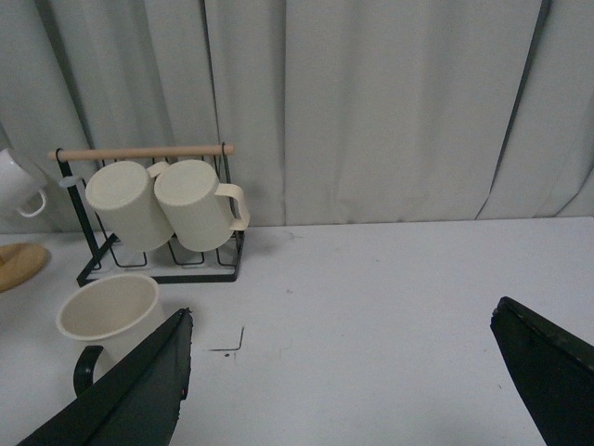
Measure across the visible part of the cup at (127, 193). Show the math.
Actual span ~ 11.5 cm
Edge pixels: (125, 160), (132, 248)
Span in the image = sqrt((132 - 125)**2 + (248 - 160)**2) = 88 px
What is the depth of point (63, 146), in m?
0.543
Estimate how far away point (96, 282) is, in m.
0.391
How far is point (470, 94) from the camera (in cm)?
50.9
